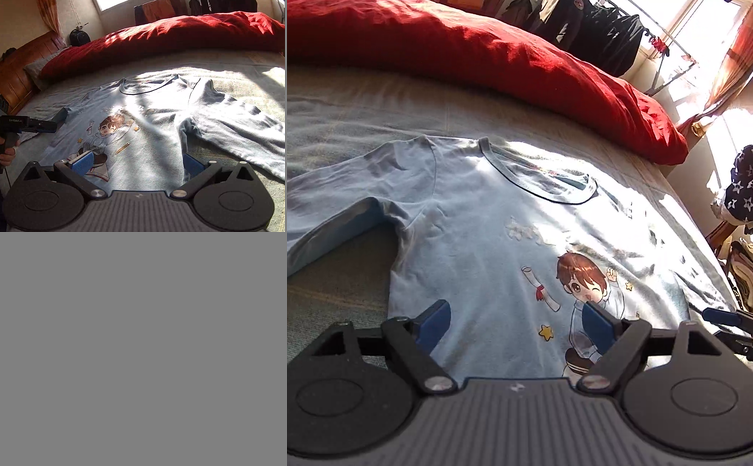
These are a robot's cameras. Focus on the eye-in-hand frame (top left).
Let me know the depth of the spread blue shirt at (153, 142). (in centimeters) 22.4
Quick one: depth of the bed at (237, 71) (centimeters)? 32.7
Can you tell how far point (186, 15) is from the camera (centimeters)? 134.0
